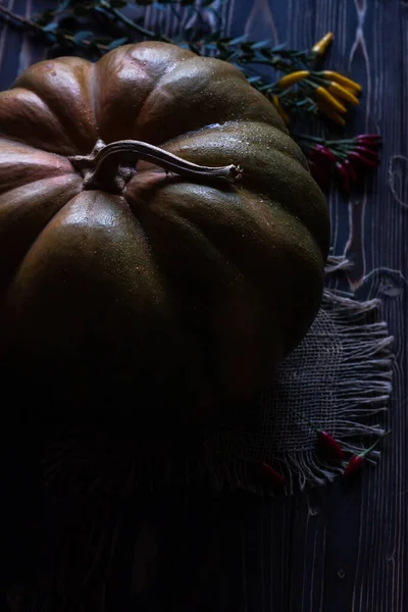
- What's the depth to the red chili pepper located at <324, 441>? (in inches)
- 36.9in
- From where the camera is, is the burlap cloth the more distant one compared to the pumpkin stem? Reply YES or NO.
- YES
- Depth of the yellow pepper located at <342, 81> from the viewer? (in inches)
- 41.8in
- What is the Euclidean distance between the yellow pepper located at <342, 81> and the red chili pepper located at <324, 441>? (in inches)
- 14.3in
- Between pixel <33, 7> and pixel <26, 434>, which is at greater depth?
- pixel <33, 7>
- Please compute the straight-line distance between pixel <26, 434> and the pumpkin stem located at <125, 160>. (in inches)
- 10.4in
